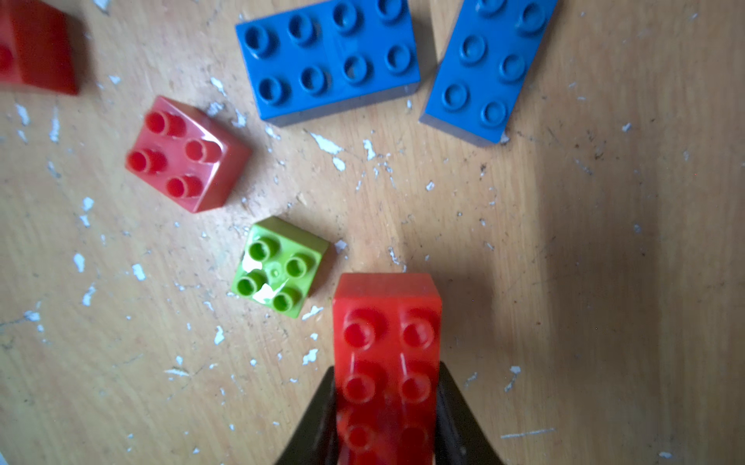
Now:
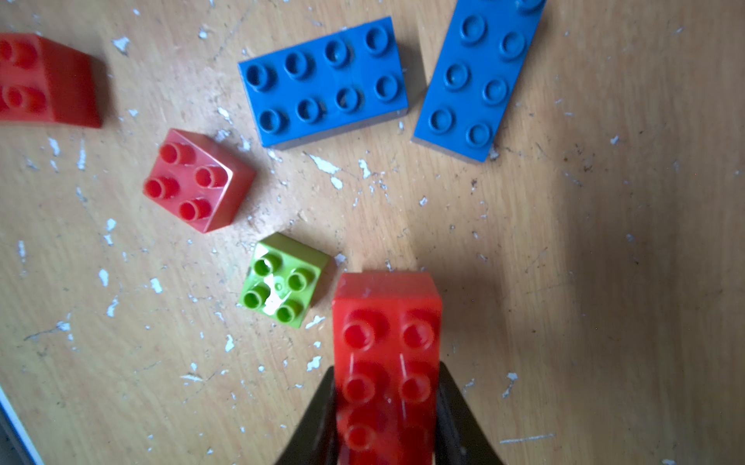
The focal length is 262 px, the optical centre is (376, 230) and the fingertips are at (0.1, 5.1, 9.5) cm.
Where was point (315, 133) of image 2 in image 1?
[318, 106]
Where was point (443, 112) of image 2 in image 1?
[457, 88]
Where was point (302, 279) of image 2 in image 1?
[301, 264]
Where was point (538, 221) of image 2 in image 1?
[547, 209]
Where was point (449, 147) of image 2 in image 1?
[462, 126]
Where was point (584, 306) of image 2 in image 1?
[589, 298]
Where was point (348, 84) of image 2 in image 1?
[357, 53]
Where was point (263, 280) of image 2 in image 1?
[258, 266]
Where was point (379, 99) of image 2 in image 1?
[390, 70]
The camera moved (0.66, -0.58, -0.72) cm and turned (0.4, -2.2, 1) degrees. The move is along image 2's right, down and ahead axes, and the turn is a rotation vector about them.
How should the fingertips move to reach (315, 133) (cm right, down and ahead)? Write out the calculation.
Same point in image 1: (318, 106)
Lens distortion: small
Without the rotation = (318, 106) rotated by (-0.4, 2.2, -1) degrees = (327, 110)
Parallax in y = 110 − 133 = -23 px
Pixels from centre = 110 − 230 = -120 px
Depth = (focal length × move down − pixels from centre × move ahead) / parallax = (262 × (-0.58) − (-120) × (-0.72)) / (-23) = (-151.96 − 86.4) / (-23) = -238.36 / (-23) = 10.4 cm
Right of the camera ≈ -2.4 cm
Down from the camera ≈ -3.6 cm
From the fingertips = (right, down, depth) − fingertips = (-2.4, -3.6, 10.4) − (0.1, 5.1, 9.5) = (-2.5, -8.7, 0.9) cm
Would the fingertips close on that exact spot? no
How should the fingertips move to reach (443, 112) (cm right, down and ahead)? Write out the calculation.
Same point in image 1: (457, 88)
Lens distortion: small
Without the rotation = (457, 88) rotated by (-0.4, 2.2, -1) degrees = (465, 87)
Parallax in y = 87 − 112 = -25 px
Pixels from centre = 87 − 230 = -143 px
Depth = (focal length × move down − pixels from centre × move ahead) / parallax = (262 × (-0.58) − (-143) × (-0.72)) / (-25) = (-151.96 − 102.96) / (-25) = -254.92 / (-25) = 10.2 cm
Right of the camera ≈ 2.6 cm
Down from the camera ≈ -4.3 cm
From the fingertips = (right, down, depth) − fingertips = (2.6, -4.3, 10.2) − (0.1, 5.1, 9.5) = (2.5, -9.4, 0.7) cm
Would the fingertips close on that exact spot? no
